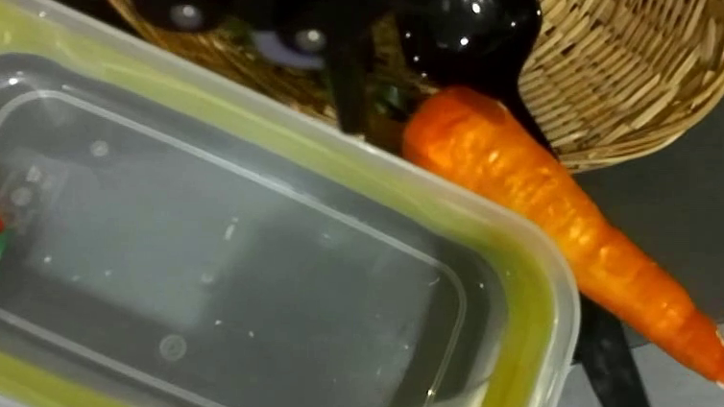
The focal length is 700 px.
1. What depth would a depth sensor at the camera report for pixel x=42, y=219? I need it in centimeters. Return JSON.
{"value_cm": 30.6}
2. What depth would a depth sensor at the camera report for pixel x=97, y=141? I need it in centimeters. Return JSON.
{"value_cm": 30.9}
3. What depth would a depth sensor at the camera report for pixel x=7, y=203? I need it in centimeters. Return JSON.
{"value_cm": 30.5}
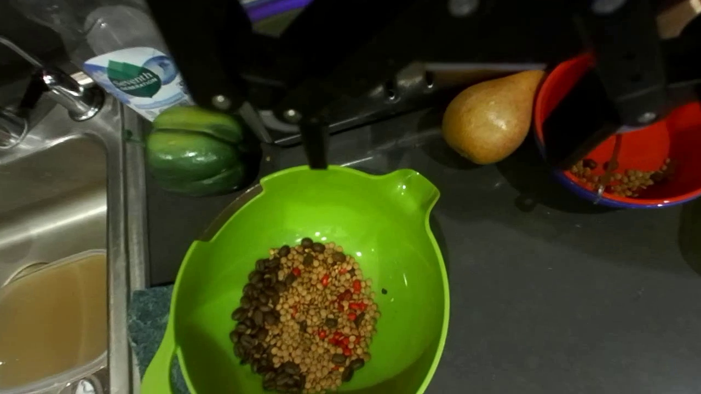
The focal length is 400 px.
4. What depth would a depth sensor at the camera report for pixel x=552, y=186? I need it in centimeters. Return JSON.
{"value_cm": 30.2}
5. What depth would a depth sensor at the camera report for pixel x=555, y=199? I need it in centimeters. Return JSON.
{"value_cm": 29.9}
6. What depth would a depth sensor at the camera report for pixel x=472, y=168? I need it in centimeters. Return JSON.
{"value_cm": 32.0}
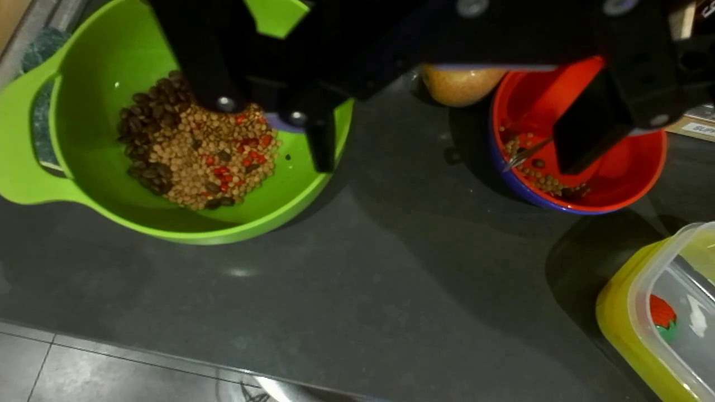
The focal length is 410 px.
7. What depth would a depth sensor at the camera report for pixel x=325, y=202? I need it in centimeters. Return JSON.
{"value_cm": 33.2}
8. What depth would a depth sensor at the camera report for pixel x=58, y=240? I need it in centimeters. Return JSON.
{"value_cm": 31.4}
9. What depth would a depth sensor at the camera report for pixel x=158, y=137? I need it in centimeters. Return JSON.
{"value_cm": 30.9}
